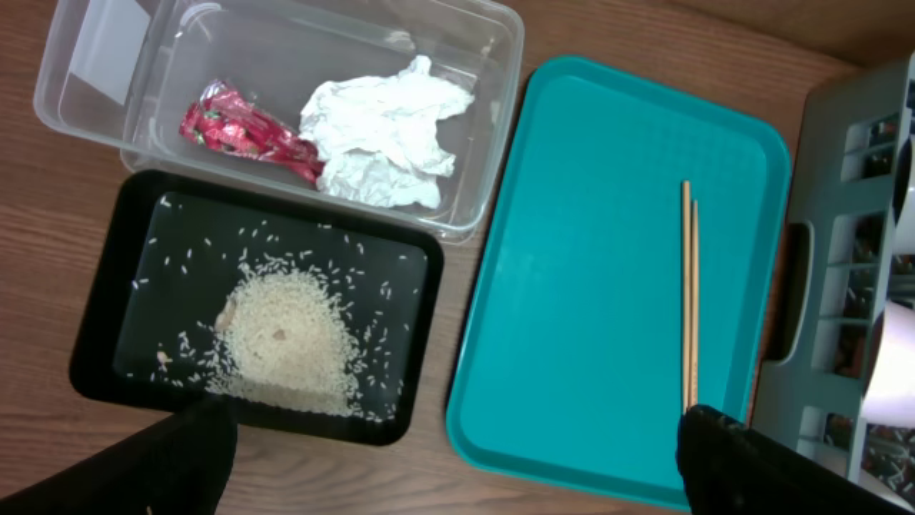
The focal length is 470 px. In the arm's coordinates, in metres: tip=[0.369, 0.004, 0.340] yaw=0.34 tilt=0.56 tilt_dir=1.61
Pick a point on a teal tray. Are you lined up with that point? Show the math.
Teal tray: pixel (564, 405)
Where the gripper would land: (389, 323)
Gap right in the picture: about 0.172 m
Gap up in the picture: about -0.081 m
Picture right, in the arm's axes = (cos(yaw), sin(yaw)) = (cos(0.34), sin(0.34)) = (0.943, 0.333)
Picture up, in the arm's axes = (-sin(yaw), cos(yaw)) = (-0.333, 0.943)
Move = gap right * picture right + gap up * picture up = 0.172 * (0.943, 0.333) + (-0.081) * (-0.333, 0.943) = (0.189, -0.019) m
New position = tip + move = (0.369, 0.004) + (0.189, -0.019) = (0.558, -0.015) m
Distance to move = sqrt(0.189^2 + (-0.019)^2) = 0.190 m
Lined up (within 0.02 m)? 0.190 >= 0.02, so no
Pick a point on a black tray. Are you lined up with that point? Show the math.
Black tray: pixel (137, 315)
Where the gripper would land: (389, 323)
Gap right in the picture: about -0.217 m
Gap up in the picture: about 0.007 m
Picture right, in the arm's axes = (cos(yaw), sin(yaw)) = (cos(0.34), sin(0.34)) = (0.943, 0.333)
Picture up, in the arm's axes = (-sin(yaw), cos(yaw)) = (-0.333, 0.943)
Move = gap right * picture right + gap up * picture up = -0.217 * (0.943, 0.333) + 0.007 * (-0.333, 0.943) = (-0.207, -0.066) m
New position = tip + move = (0.369, 0.004) + (-0.207, -0.066) = (0.162, -0.062) m
Distance to move = sqrt((-0.207)^2 + (-0.066)^2) = 0.217 m
Lined up (within 0.02 m)? 0.217 >= 0.02, so no
